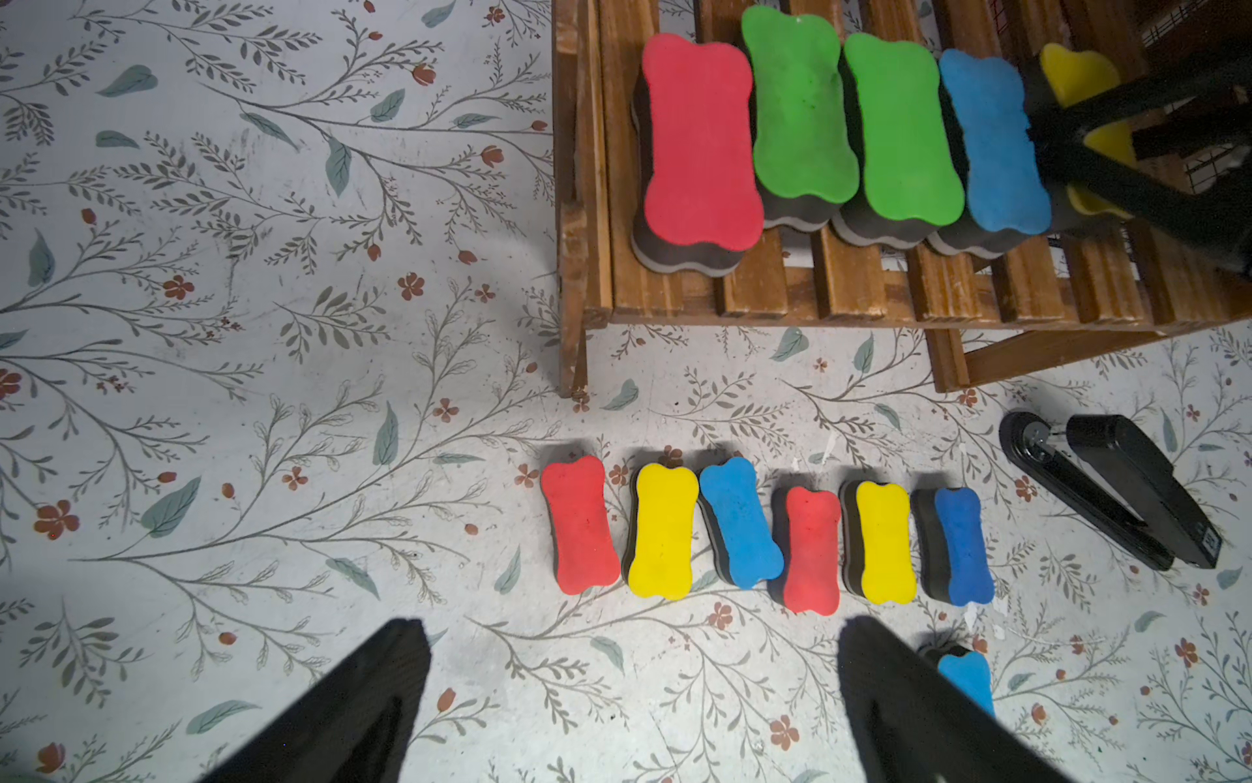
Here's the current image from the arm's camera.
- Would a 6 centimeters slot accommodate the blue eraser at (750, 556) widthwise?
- Yes
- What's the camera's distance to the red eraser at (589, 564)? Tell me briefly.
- The red eraser at (589, 564) sits 25 centimeters from the camera.
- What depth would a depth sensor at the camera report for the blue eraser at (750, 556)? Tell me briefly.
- In camera coordinates, the blue eraser at (750, 556) has a depth of 27 centimeters.
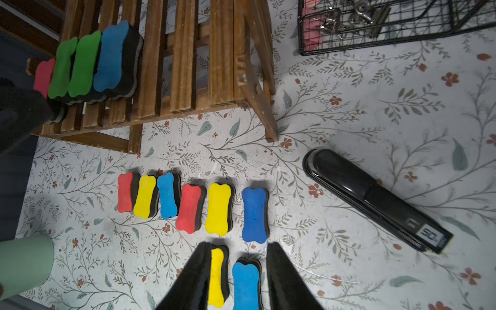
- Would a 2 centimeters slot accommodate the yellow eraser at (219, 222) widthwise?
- No
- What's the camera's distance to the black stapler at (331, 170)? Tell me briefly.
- The black stapler at (331, 170) sits 19 centimeters from the camera.
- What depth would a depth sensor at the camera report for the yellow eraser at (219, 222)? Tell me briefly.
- In camera coordinates, the yellow eraser at (219, 222) has a depth of 26 centimeters.
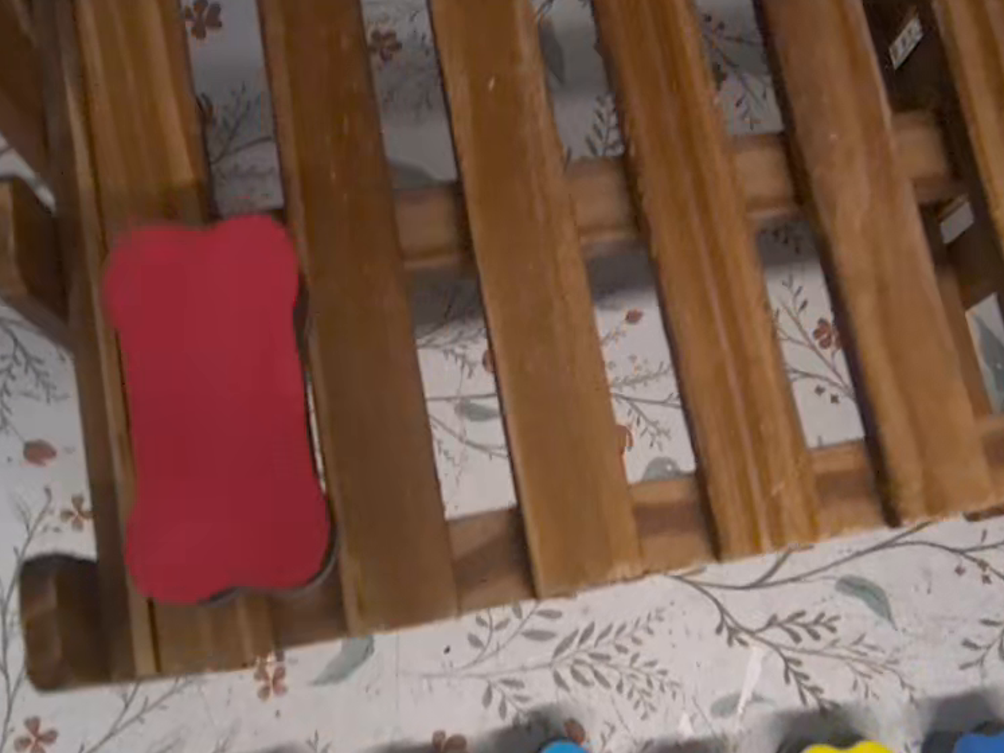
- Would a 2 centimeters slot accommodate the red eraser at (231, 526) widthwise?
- No
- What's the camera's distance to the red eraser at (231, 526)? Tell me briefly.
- The red eraser at (231, 526) sits 17 centimeters from the camera.
